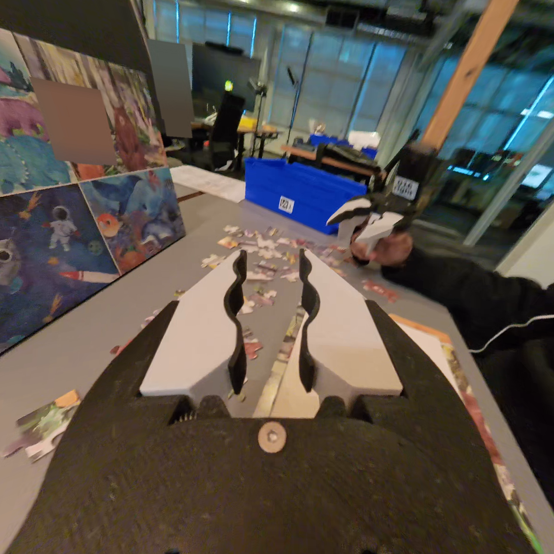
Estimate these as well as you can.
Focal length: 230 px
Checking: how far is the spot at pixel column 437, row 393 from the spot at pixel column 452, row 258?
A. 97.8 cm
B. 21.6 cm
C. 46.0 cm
C.
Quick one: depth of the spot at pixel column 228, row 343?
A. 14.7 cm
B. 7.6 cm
B.
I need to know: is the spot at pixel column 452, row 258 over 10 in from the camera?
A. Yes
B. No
A.
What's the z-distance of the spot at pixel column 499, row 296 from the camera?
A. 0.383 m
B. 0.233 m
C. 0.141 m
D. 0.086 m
A.
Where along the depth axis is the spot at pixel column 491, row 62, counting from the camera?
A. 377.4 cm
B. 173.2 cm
A.
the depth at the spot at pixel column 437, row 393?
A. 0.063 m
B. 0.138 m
A.
